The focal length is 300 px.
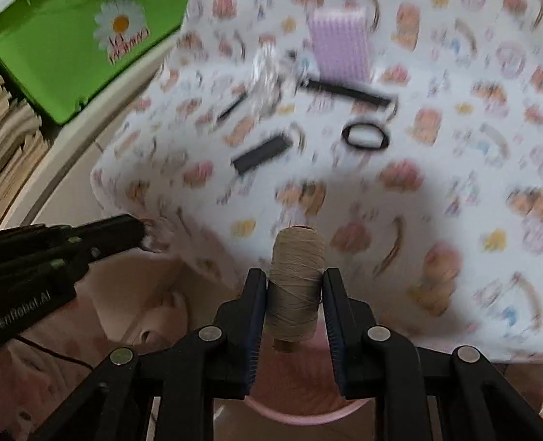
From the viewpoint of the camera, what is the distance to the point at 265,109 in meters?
0.28

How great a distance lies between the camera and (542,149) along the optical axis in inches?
6.22

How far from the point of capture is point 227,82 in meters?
0.34

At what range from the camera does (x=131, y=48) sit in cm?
44.1

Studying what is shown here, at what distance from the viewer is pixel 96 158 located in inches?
17.20

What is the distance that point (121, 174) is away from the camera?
0.971 ft

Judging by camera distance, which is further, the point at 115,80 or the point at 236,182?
the point at 115,80

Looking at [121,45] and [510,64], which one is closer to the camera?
[510,64]

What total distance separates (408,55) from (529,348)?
27.3 cm

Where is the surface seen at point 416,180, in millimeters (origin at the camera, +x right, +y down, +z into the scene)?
(99, -26, 184)

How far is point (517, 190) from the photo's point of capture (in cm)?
15.2

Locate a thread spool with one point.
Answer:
(296, 280)

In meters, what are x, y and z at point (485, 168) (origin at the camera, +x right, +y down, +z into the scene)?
(0.153, -0.035, 0.170)

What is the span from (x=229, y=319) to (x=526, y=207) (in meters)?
0.19

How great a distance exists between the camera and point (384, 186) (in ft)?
0.62

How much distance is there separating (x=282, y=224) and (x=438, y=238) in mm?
101

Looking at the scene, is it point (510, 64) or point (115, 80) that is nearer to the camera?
point (510, 64)

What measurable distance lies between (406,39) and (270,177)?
192 millimetres
